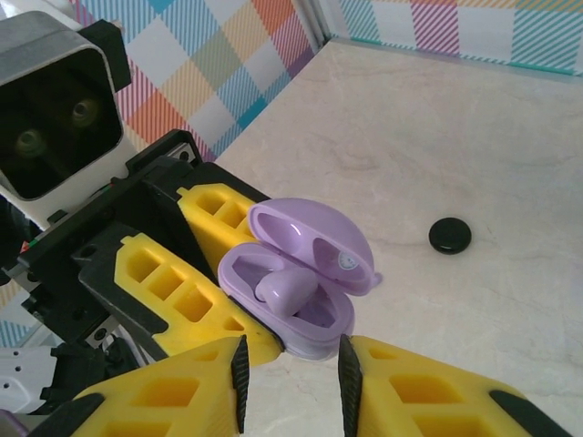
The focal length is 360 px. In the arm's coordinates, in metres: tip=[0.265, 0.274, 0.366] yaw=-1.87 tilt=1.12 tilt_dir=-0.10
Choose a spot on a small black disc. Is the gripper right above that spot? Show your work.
Small black disc: at (450, 235)
Where the gripper would land: (314, 368)
Gap right in the picture ≈ 0.078 m
Gap up in the picture ≈ 0.213 m
Picture right, in the arm's axes = (cos(yaw), sin(yaw)) = (cos(-1.87), sin(-1.87)) = (-0.295, -0.956)
Picture up, in the arm's axes = (-sin(yaw), cos(yaw)) = (0.956, -0.295)
Move = gap right × picture right + gap up × picture up = 0.078 × (-0.295, -0.956) + 0.213 × (0.956, -0.295) = (0.181, -0.137) m
New position = tip + move = (0.265, 0.274) + (0.181, -0.137) = (0.446, 0.137) m
Distance to move = √(0.181² + (-0.137)²) = 0.227 m
Lined up (within 0.02 m)? 0.227 ≥ 0.02, so no
